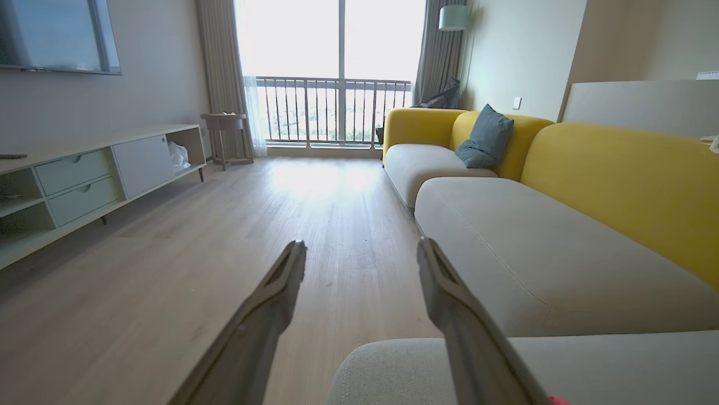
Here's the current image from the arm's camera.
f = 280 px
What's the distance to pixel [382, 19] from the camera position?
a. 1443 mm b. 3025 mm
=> b
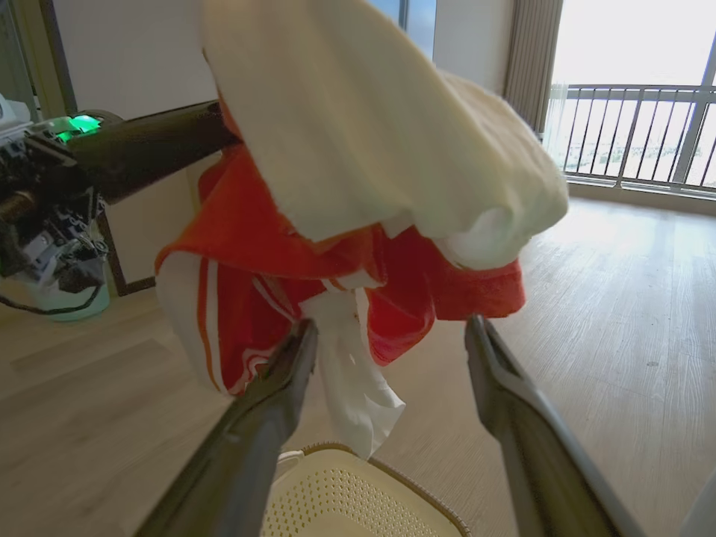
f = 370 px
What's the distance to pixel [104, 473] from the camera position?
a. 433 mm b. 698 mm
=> b
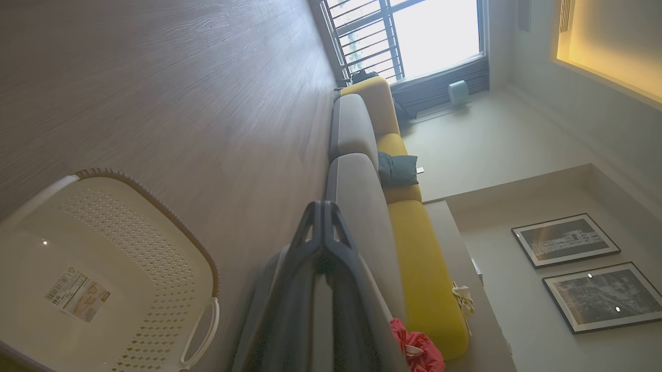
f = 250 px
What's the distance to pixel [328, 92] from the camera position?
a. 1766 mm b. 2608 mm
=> b
